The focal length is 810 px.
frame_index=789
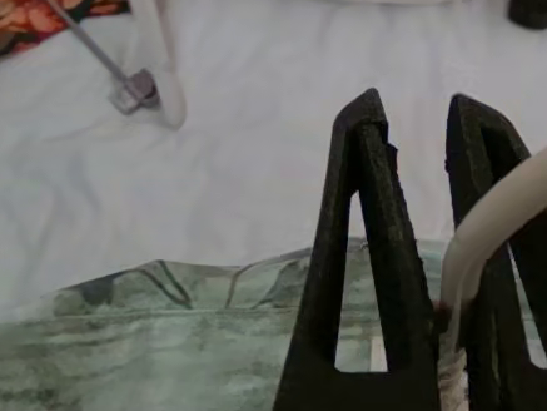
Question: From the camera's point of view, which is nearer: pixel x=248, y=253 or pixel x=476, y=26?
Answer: pixel x=248, y=253

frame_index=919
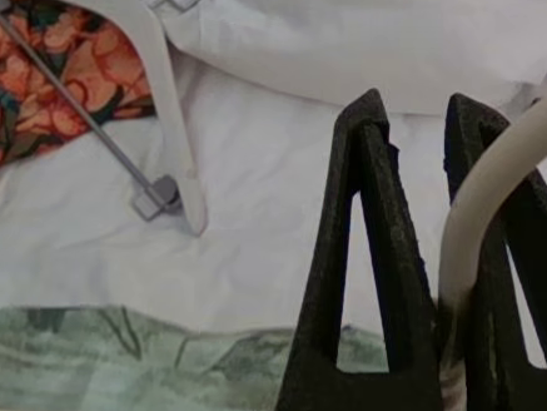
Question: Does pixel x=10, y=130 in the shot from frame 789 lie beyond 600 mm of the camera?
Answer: yes

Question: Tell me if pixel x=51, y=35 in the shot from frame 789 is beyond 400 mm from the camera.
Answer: yes

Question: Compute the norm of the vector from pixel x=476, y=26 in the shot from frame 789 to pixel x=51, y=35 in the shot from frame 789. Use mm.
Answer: 480 mm

